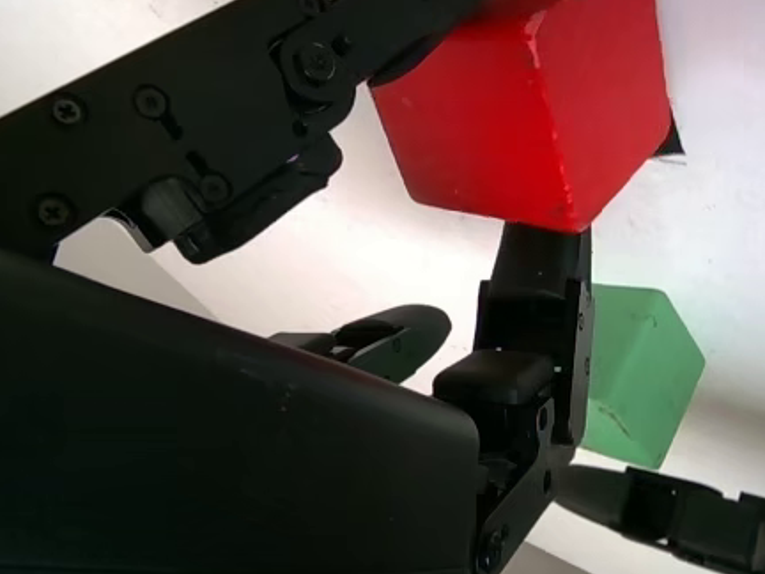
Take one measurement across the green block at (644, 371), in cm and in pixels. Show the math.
True span ≈ 6.5 cm
Edge pixels: (638, 464), (651, 289)
Span in pixels = √((651 - 638)² + (464 - 289)²) = 175 px
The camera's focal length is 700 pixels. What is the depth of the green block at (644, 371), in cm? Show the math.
Distance = focal length × true span / span in pixels = 700 × 6.5 / 175 = 26.0 cm
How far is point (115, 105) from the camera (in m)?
0.08
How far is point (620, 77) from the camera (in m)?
0.14
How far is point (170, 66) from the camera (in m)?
0.08
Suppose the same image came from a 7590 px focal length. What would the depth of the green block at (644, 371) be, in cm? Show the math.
Distance = focal length × true span / span in pixels = 7590 × 6.5 / 175 = 281.9 cm
